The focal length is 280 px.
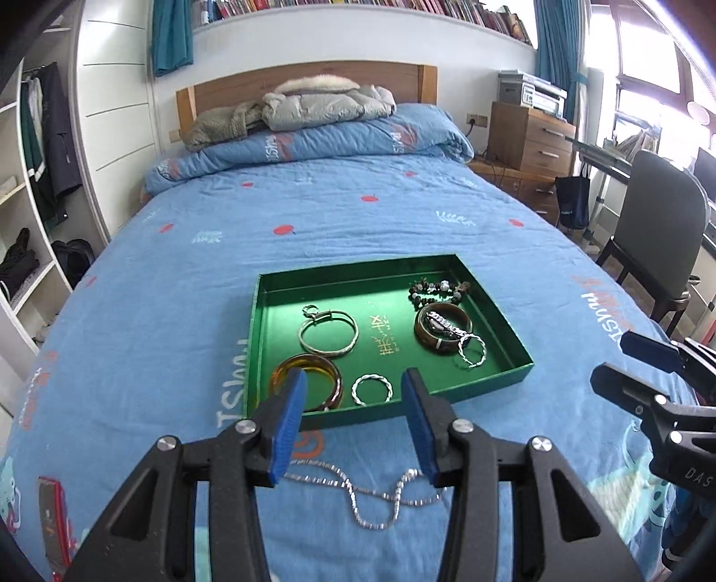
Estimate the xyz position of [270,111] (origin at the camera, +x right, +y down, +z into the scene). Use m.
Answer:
(-0.347, -0.790, 0.906)

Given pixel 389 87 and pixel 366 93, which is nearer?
pixel 366 93

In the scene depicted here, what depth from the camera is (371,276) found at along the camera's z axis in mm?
402

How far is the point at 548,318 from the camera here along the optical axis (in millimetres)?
341

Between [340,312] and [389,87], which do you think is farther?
[389,87]

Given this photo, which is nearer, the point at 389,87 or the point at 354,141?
the point at 354,141

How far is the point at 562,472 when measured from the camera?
49mm

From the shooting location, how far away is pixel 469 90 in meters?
1.287

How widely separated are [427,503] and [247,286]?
37.1 cm

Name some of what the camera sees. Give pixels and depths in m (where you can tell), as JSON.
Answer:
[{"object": "silver chain necklace", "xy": [358, 489]}, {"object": "wooden dresser", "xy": [527, 138], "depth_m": 1.175}, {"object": "amber bangle", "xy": [307, 381]}, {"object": "bead bracelet", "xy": [438, 288]}, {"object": "silver bangle", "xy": [328, 332]}, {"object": "green tray", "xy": [477, 307], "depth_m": 0.354}]

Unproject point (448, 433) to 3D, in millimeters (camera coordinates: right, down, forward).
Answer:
(29, 40, 74)

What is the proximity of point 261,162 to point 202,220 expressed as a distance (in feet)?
1.789

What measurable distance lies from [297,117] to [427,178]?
60.0 centimetres

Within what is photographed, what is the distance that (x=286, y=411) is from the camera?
8.6 centimetres

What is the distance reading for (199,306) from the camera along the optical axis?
1.214 ft

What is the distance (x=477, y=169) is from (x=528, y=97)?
2.215ft

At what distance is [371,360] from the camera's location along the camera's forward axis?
0.298m

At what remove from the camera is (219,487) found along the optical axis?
0.163ft
